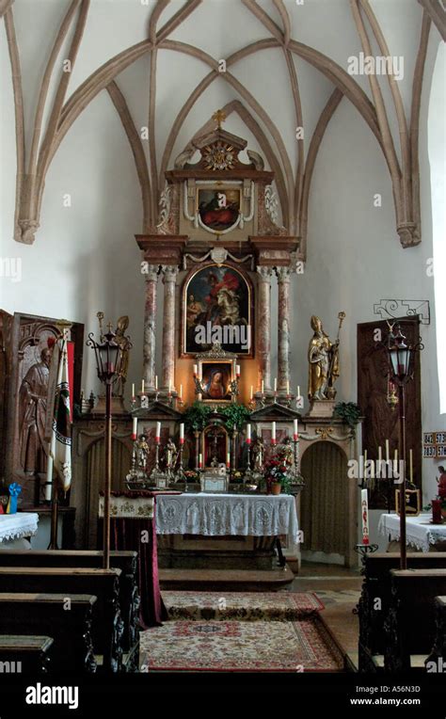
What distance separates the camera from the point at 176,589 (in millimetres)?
11461

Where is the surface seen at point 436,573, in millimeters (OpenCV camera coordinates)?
(1766, 1774, 6090)

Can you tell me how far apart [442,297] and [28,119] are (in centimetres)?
924

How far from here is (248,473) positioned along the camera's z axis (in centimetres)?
1444

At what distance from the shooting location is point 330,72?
16203 millimetres

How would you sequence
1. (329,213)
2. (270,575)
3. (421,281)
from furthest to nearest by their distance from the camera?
(329,213) → (421,281) → (270,575)

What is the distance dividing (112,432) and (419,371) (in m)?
6.40

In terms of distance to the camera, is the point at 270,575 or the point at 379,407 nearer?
the point at 270,575

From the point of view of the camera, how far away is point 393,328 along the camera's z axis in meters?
14.7

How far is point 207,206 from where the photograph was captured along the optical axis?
16.5m

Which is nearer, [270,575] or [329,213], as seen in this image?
[270,575]

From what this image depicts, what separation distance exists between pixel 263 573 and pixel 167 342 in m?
5.70

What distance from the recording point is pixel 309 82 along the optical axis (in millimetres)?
17406

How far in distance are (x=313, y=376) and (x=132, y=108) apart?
25.8ft

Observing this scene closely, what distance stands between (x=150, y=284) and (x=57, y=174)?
355 centimetres

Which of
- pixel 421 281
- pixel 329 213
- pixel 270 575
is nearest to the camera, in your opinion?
pixel 270 575

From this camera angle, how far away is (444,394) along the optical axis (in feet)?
44.3

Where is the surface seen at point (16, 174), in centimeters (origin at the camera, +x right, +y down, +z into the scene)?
(-434, -388, 1543)

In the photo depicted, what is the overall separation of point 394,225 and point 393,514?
7.08 meters

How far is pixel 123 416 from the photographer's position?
1564cm

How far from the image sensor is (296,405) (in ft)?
51.0

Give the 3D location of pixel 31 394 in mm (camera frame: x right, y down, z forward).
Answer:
(-3803, 701, 14594)
